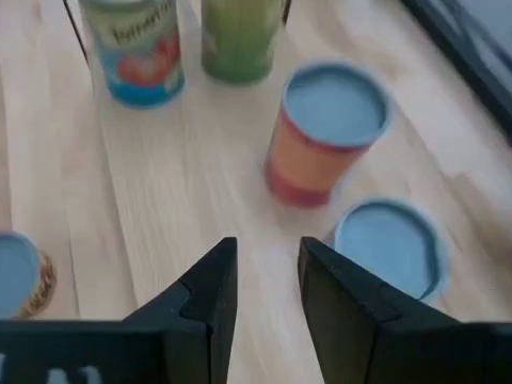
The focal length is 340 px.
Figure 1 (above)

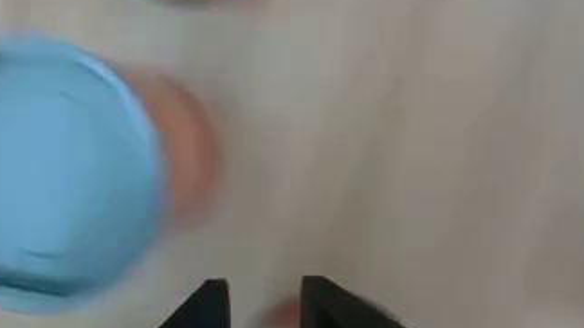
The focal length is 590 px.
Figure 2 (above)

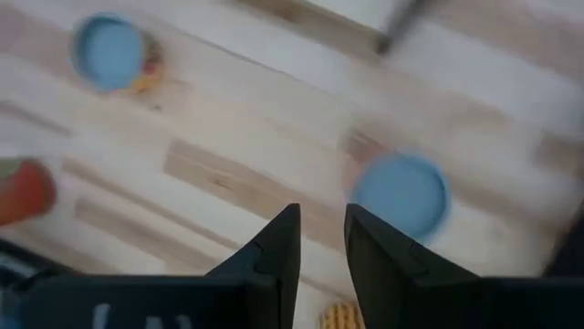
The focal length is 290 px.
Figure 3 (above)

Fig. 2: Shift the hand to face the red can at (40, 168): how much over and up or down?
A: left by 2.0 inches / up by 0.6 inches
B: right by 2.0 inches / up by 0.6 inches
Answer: A: left by 2.0 inches / up by 0.6 inches
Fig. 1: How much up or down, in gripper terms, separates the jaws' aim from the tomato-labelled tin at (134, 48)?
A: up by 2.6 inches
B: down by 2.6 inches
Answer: A: up by 2.6 inches
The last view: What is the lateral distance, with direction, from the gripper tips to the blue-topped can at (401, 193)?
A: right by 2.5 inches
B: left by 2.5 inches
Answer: A: right by 2.5 inches
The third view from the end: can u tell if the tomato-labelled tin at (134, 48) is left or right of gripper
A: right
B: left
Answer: B: left
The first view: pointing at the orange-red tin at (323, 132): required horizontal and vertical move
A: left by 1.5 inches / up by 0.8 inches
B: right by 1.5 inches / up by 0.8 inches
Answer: B: right by 1.5 inches / up by 0.8 inches
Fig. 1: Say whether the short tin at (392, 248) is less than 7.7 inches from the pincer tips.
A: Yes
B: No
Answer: A: Yes
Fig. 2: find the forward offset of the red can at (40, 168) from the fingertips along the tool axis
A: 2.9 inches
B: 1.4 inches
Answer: B: 1.4 inches
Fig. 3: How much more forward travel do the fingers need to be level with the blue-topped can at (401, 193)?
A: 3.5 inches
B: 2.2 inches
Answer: A: 3.5 inches
